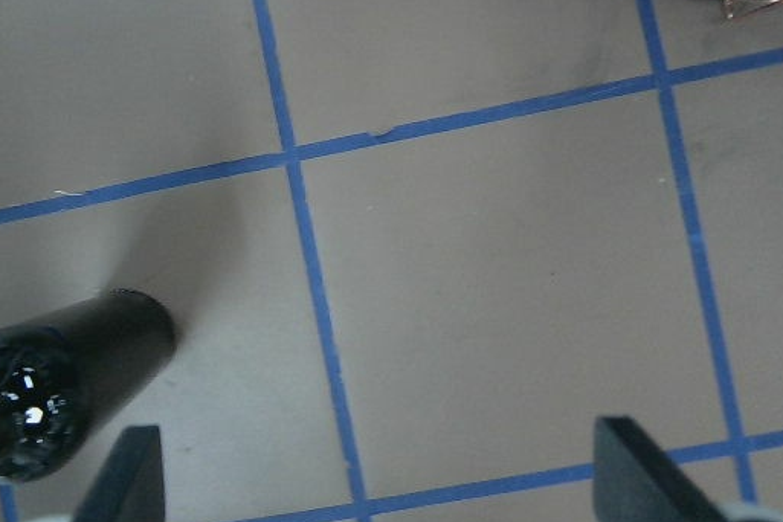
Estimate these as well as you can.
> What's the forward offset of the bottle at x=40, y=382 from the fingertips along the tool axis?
15.6 centimeters
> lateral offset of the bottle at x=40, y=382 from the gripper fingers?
Left by 14.0 centimeters
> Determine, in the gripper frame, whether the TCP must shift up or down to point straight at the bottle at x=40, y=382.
Down
